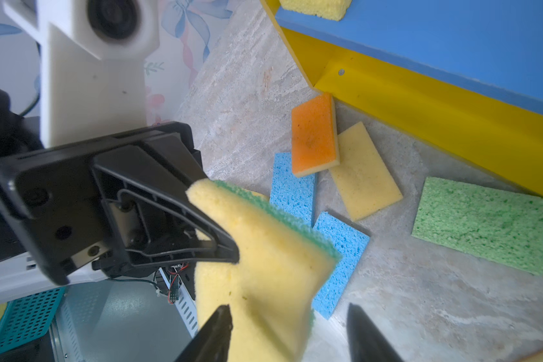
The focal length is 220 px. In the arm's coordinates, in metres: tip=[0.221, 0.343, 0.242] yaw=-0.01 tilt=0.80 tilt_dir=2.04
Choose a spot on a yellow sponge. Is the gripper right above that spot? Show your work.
Yellow sponge: pixel (269, 286)
Spot straight below the gripper: (285, 317)
Error right in the image ≈ -0.001 m
Error up in the image ≈ 0.013 m
Image right, in the arm's axes = (cos(yaw), sin(yaw)) = (cos(-0.01), sin(-0.01)) = (1.000, -0.010)
Image up, in the arm's axes = (-sin(yaw), cos(yaw)) = (0.010, 1.000)
Move = error right × image right + error up × image up = -0.001 × (1.000, -0.010) + 0.013 × (0.010, 1.000) = (-0.001, 0.013) m
New position = tip + move = (0.221, 0.343) + (-0.001, 0.013) = (0.220, 0.356) m
Distance to move = √((-0.001)² + 0.013²) = 0.013 m
Lined up (within 0.02 m)? 0.013 < 0.02, so yes
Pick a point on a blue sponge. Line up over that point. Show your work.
Blue sponge: pixel (292, 192)
Spot straight below the gripper: (285, 317)
Error right in the image ≈ -0.088 m (as if seen from straight overhead; perspective puts the point's pixel right of the landing spot)
Error up in the image ≈ 0.105 m
Image right, in the arm's axes = (cos(yaw), sin(yaw)) = (cos(-0.01), sin(-0.01)) = (1.000, -0.010)
Image up, in the arm's axes = (-sin(yaw), cos(yaw)) = (0.010, 1.000)
Move = error right × image right + error up × image up = -0.088 × (1.000, -0.010) + 0.105 × (0.010, 1.000) = (-0.087, 0.106) m
New position = tip + move = (0.221, 0.343) + (-0.087, 0.106) = (0.134, 0.449) m
Distance to move = √((-0.087)² + 0.106²) = 0.137 m
Lined up before moving (within 0.02 m)? 0.137 ≥ 0.02, so no
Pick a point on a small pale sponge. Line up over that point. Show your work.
Small pale sponge: pixel (367, 188)
Spot straight below the gripper: (285, 317)
Error right in the image ≈ 0.024 m
Error up in the image ≈ 0.097 m
Image right, in the arm's axes = (cos(yaw), sin(yaw)) = (cos(-0.01), sin(-0.01)) = (1.000, -0.010)
Image up, in the arm's axes = (-sin(yaw), cos(yaw)) = (0.010, 1.000)
Move = error right × image right + error up × image up = 0.024 × (1.000, -0.010) + 0.097 × (0.010, 1.000) = (0.025, 0.097) m
New position = tip + move = (0.221, 0.343) + (0.025, 0.097) = (0.246, 0.440) m
Distance to move = √(0.025² + 0.097²) = 0.100 m
Lined up before moving (within 0.02 m)? 0.100 ≥ 0.02, so no
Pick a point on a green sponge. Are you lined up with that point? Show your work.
Green sponge: pixel (497, 225)
Spot straight below the gripper: (285, 317)
Error right in the image ≈ 0.149 m
Error up in the image ≈ 0.047 m
Image right, in the arm's axes = (cos(yaw), sin(yaw)) = (cos(-0.01), sin(-0.01)) = (1.000, -0.010)
Image up, in the arm's axes = (-sin(yaw), cos(yaw)) = (0.010, 1.000)
Move = error right × image right + error up × image up = 0.149 × (1.000, -0.010) + 0.047 × (0.010, 1.000) = (0.149, 0.046) m
New position = tip + move = (0.221, 0.343) + (0.149, 0.046) = (0.370, 0.389) m
Distance to move = √(0.149² + 0.046²) = 0.156 m
Lined up (within 0.02 m)? 0.156 ≥ 0.02, so no
